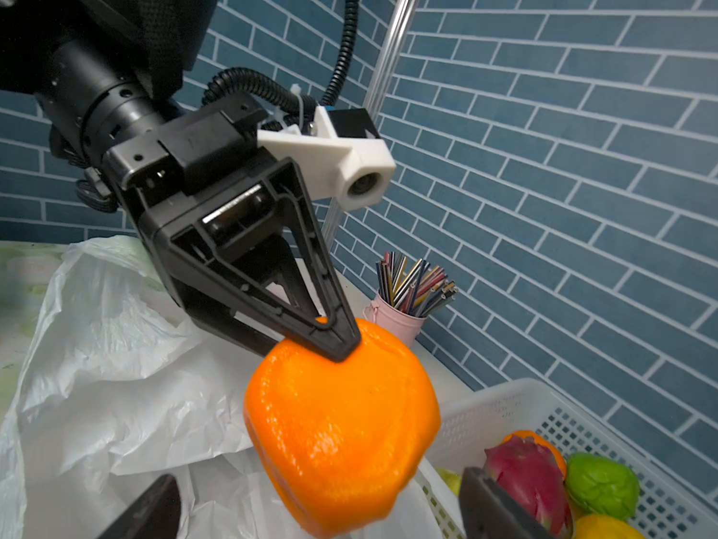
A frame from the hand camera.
lateral offset of the dragon fruit from the gripper fingers? I need it in centimeters. Leave out the unit. Positive means right. Answer: 23.2
Project the fingertip-to-dragon fruit vector onto the approach axis: how long is it? I need it in centimeters. Leave out the unit. Answer: 18.3
